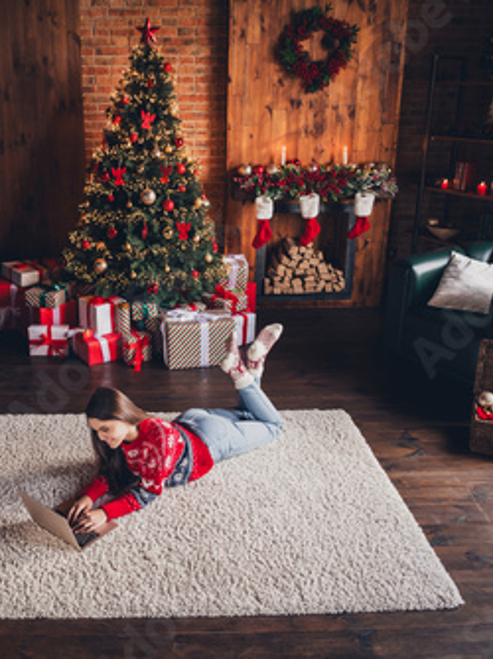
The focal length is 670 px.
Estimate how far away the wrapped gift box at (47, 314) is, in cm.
494.5
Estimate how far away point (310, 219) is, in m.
5.230
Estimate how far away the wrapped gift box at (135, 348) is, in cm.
460.9
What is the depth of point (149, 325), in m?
4.758
